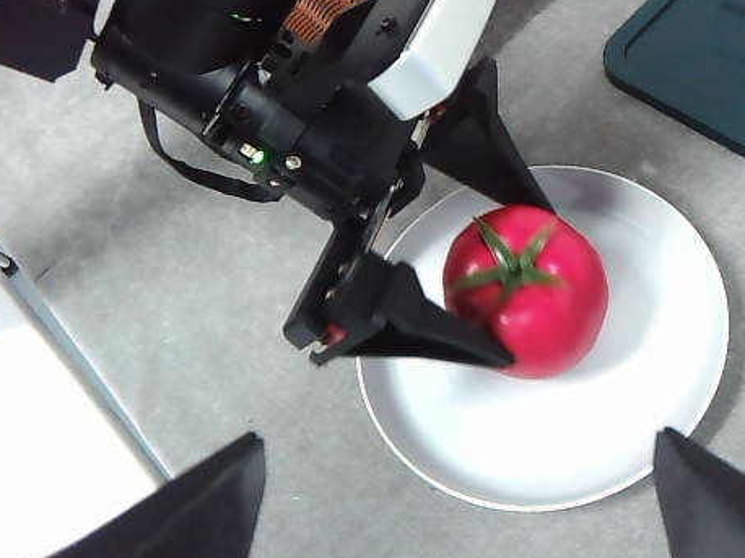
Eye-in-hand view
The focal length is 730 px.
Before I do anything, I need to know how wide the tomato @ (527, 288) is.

7.7cm

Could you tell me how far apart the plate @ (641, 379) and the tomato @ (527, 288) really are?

8.5cm

